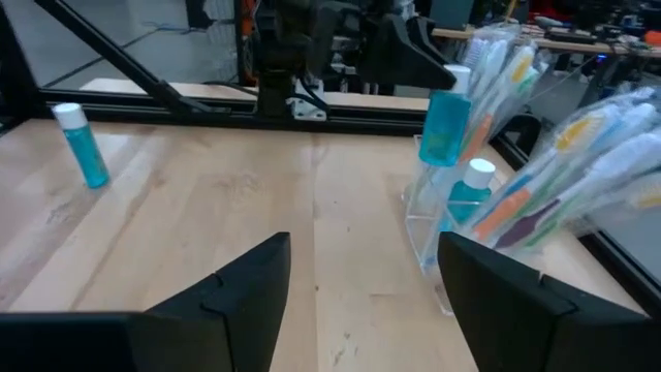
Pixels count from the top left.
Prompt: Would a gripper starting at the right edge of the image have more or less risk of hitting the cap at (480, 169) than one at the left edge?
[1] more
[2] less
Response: [1] more

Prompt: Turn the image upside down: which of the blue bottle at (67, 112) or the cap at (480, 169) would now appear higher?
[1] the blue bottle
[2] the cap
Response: [2] the cap

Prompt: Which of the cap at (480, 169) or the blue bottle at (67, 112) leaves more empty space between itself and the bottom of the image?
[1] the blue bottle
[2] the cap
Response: [1] the blue bottle

